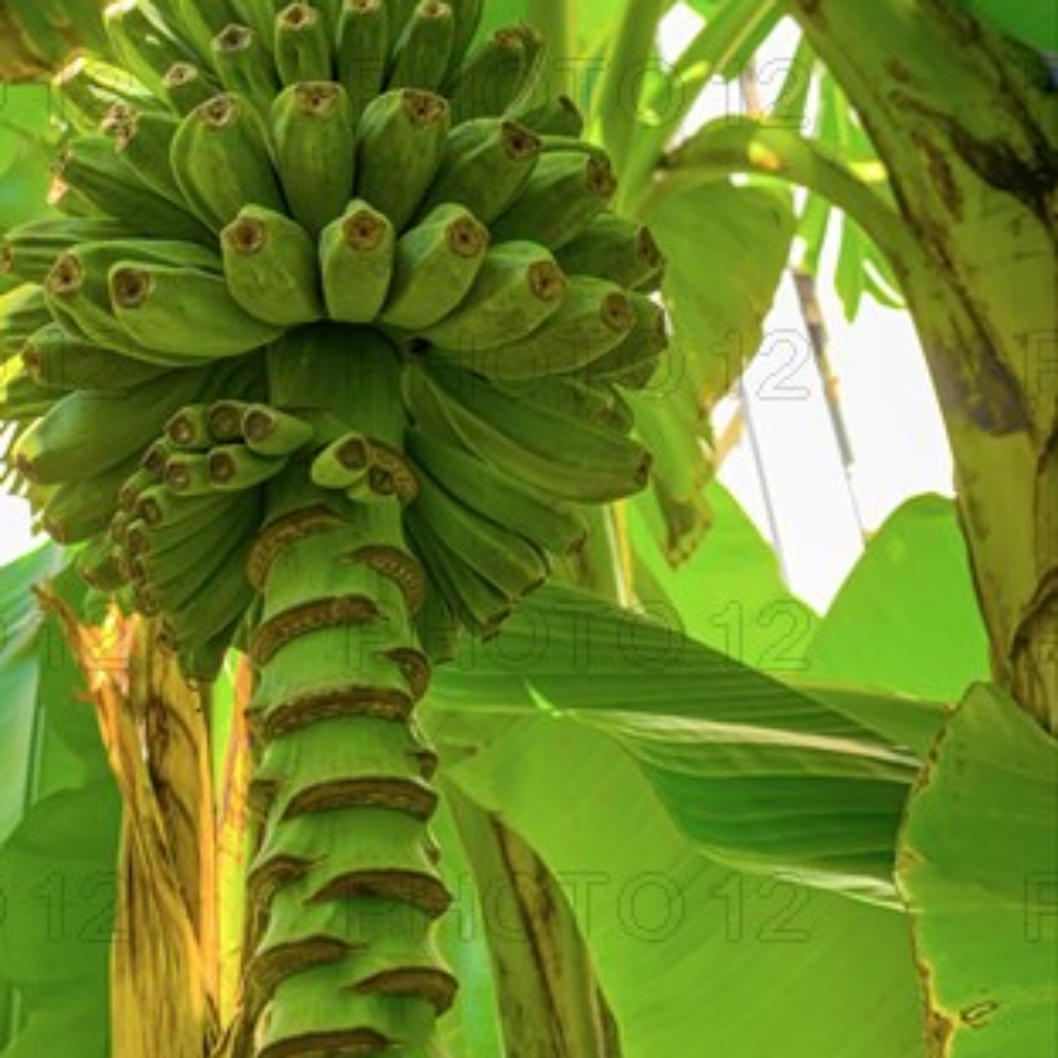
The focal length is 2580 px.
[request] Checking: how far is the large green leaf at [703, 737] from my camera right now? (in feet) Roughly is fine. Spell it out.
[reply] Five feet.
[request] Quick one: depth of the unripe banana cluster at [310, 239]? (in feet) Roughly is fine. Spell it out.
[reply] Four feet.
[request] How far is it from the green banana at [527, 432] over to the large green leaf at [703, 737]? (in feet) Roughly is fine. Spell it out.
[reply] One foot.
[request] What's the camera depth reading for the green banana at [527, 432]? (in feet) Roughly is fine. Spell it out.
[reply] Four feet.
